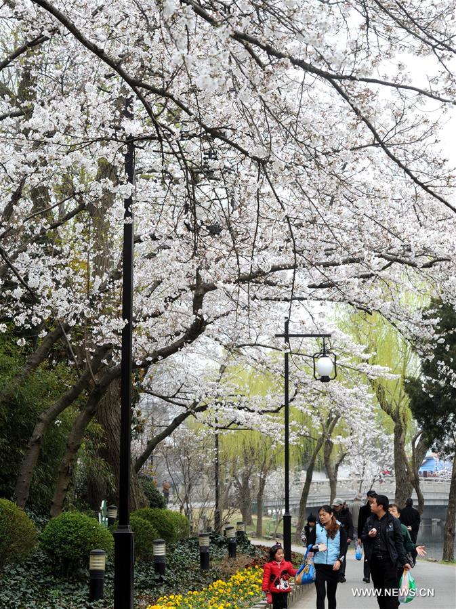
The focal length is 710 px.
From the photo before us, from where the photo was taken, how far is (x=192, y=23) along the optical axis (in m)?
4.31

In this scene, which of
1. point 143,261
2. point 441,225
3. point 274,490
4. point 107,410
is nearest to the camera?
point 441,225

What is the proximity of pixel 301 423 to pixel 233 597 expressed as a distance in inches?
965

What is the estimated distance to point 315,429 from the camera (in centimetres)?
3644

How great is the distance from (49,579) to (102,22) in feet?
25.2

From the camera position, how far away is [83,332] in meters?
14.6

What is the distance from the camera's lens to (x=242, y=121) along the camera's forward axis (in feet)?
26.4

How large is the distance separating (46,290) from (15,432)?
3.41 metres

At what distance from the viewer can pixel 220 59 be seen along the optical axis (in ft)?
13.3

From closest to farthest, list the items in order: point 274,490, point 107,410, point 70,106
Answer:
point 70,106 → point 107,410 → point 274,490

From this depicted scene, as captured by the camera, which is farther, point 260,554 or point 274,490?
point 274,490

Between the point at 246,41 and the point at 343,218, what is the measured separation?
18.7ft

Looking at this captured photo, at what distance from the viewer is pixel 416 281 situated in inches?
743

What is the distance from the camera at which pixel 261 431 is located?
21781 mm

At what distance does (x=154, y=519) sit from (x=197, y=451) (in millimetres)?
14684

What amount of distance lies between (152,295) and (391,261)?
210 inches

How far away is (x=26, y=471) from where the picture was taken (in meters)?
12.0

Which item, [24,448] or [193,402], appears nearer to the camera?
[24,448]

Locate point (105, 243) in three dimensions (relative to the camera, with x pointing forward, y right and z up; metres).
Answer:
(14.46, -2.49, 1.24)

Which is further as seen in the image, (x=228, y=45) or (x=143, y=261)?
(x=143, y=261)

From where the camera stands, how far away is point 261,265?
34.7 ft

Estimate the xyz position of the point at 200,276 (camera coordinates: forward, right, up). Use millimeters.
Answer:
(11750, -447, 458)

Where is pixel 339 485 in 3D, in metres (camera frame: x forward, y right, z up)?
(58.25, 9.09, -14.79)
